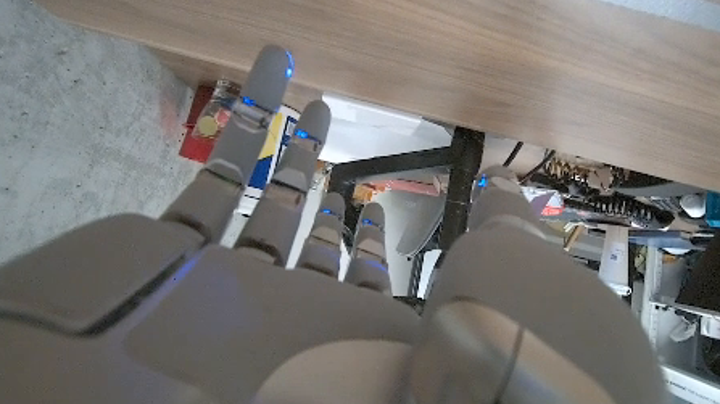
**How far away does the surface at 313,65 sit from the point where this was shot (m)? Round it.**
roughly 0.38 metres

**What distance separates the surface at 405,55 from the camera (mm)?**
roughly 314 millimetres

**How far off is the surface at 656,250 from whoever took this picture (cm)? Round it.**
roughly 201 centimetres

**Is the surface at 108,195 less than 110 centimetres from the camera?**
yes

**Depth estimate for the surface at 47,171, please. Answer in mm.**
roughly 489 millimetres

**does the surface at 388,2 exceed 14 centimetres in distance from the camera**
yes

